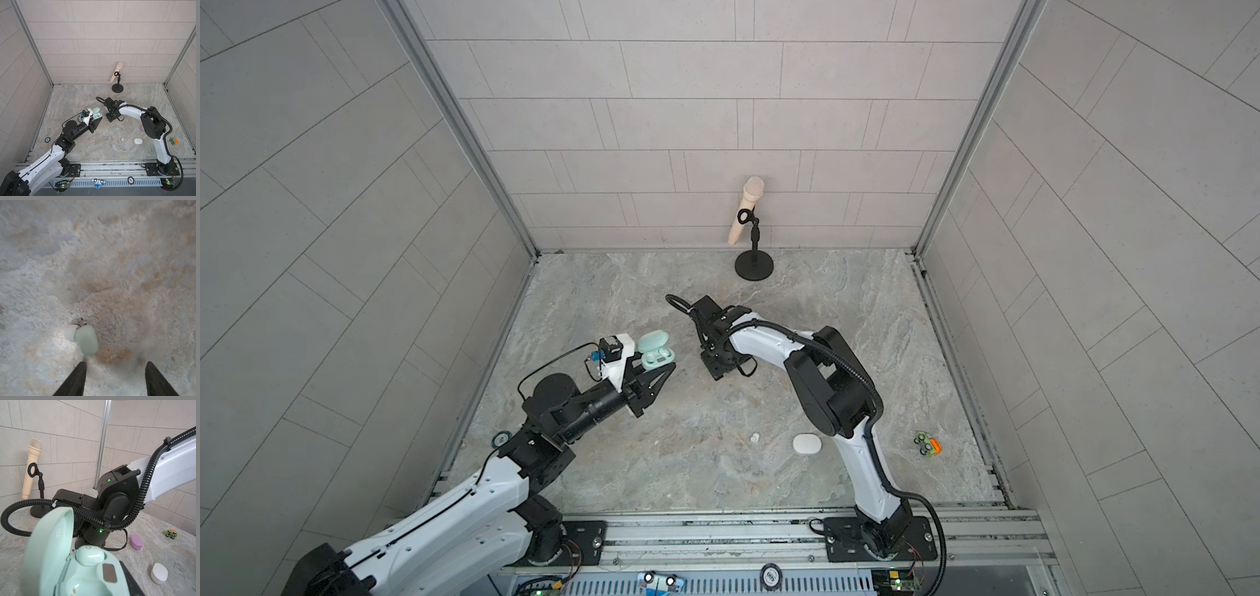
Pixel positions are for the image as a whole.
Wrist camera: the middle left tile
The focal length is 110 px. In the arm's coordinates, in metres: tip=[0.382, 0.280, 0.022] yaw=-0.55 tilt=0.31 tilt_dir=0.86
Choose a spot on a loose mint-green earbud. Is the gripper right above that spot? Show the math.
Loose mint-green earbud: at (87, 340)
Where the gripper would land: (111, 365)
Offset right in the image: about -0.020 m
Offset up in the image: about 0.025 m
Image right, in the arm's axes = (cos(yaw), sin(yaw)) = (cos(-0.55), sin(-0.55)) = (0.853, -0.523)
Image up, in the arm's axes = (-sin(yaw), cos(yaw)) = (0.523, 0.853)
Move = offset right * image right + offset up * image up = -0.020 * (0.853, -0.523) + 0.025 * (0.523, 0.853) = (-0.004, 0.032) m
Target = tip + move = (0.382, 0.280) + (-0.004, 0.032) = (0.378, 0.312) m
Distance to move = sqrt((-0.004)^2 + 0.032^2) = 0.032 m
Lined up (within 0.02 m)? 0.032 >= 0.02, so no
